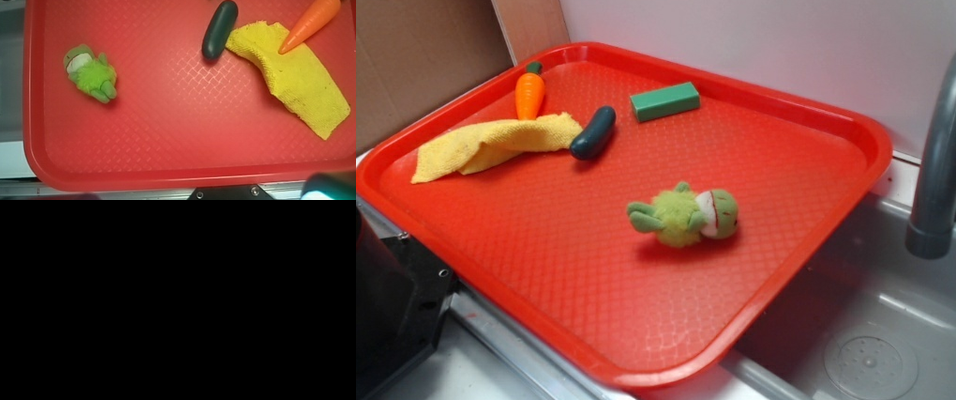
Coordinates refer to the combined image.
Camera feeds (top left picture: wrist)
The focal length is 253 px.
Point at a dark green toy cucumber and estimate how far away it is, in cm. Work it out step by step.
Position in the image: (219, 29)
Opposite edges: (205, 60), (232, 1)
Apparent span = sqrt((232 - 205)^2 + (60 - 1)^2) = 65 px
Real span: about 7.3 cm
Distance from the camera = focal length * real span / apparent span = 253 * 7.3 / 65 = 28.4 cm
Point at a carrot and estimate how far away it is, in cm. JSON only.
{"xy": [314, 16], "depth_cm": 27.8}
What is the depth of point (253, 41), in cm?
28.3
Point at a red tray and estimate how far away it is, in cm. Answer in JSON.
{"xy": [48, 156], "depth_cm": 28.6}
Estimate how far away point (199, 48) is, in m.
0.296
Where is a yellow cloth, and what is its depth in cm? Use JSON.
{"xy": [298, 79], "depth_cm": 26.0}
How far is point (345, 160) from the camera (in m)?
0.289
